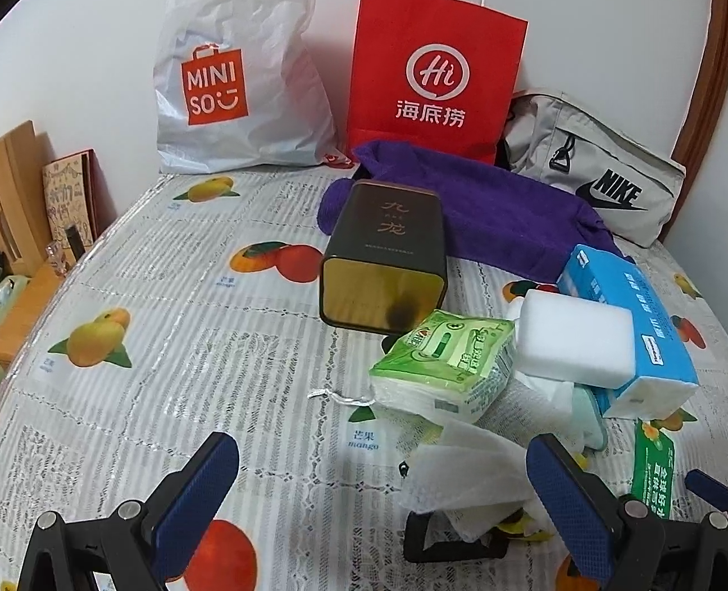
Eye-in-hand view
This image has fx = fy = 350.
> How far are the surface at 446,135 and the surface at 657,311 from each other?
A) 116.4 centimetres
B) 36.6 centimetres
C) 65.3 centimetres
B)
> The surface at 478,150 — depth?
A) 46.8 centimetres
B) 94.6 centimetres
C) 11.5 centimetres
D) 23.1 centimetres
A)
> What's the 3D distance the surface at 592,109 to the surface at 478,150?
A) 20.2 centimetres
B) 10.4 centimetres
A)
